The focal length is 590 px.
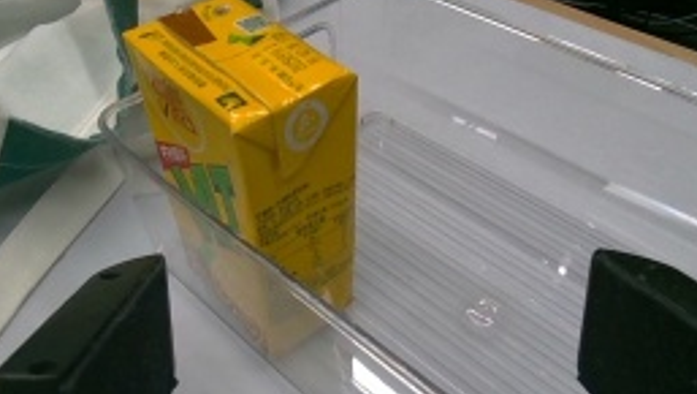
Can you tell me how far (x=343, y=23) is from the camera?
0.289 metres

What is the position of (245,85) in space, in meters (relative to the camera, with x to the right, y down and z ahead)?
(-0.027, -0.029, 0.158)

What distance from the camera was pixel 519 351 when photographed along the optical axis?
9.13 inches

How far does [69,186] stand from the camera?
286mm

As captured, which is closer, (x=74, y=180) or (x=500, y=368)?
(x=500, y=368)

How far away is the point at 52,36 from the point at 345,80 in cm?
20.5

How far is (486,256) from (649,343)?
7.40 inches

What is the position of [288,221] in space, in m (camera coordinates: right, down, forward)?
(-0.018, 0.008, 0.179)

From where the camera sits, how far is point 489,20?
0.265 meters

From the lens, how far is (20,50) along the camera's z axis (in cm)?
28.8

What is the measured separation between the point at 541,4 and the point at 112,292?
1.501ft

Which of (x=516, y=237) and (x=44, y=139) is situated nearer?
(x=44, y=139)

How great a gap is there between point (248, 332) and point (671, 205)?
0.200 m

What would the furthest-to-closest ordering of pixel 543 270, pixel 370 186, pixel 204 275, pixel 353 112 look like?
1. pixel 370 186
2. pixel 543 270
3. pixel 204 275
4. pixel 353 112

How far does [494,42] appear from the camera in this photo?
0.897 ft

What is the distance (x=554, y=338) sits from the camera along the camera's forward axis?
0.237 m

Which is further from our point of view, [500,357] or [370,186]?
[370,186]

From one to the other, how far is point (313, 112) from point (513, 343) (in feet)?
0.437

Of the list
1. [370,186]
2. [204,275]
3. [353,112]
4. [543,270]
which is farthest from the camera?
[370,186]

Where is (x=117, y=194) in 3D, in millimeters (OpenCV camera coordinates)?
(-117, -1, 295)

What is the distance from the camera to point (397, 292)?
253 millimetres

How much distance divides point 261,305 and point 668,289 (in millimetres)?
128

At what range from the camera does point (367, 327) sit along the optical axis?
240mm
